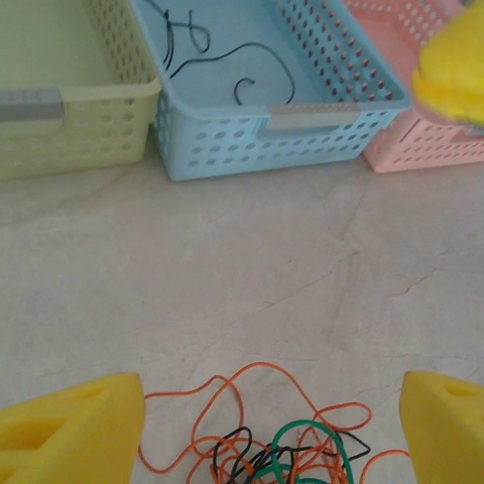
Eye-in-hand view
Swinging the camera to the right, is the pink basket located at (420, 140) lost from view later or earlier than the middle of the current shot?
Later.
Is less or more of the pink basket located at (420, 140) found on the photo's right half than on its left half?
More.
